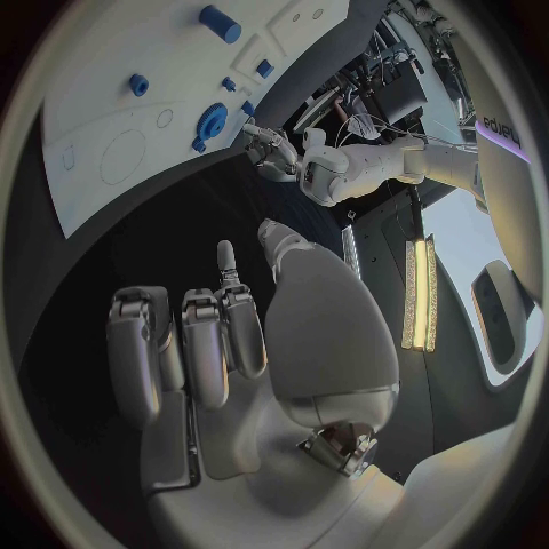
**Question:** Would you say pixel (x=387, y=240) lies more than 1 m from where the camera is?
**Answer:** Yes

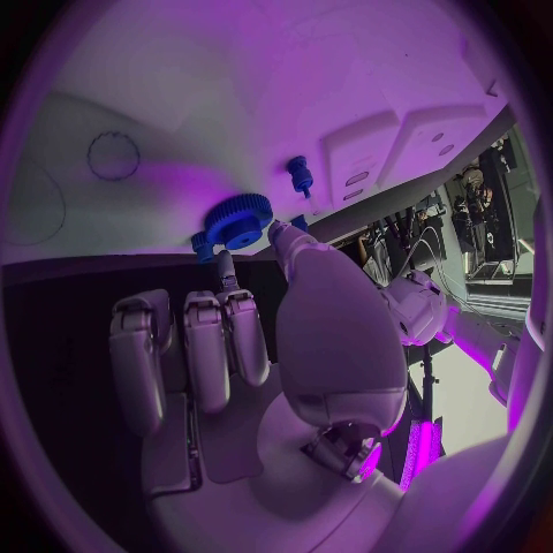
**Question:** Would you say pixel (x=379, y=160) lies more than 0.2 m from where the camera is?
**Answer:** No

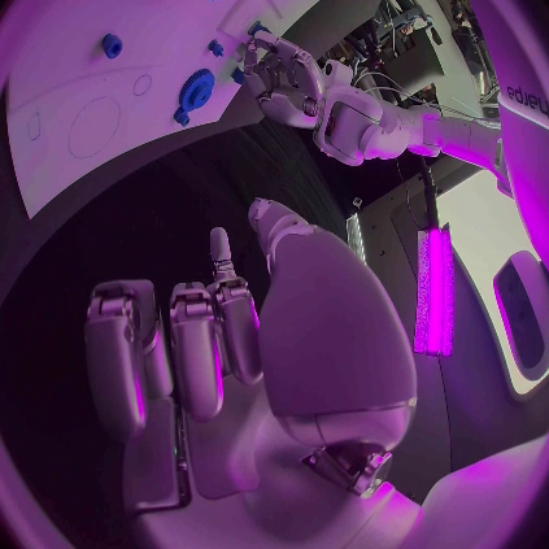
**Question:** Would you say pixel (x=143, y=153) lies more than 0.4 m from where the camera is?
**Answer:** No

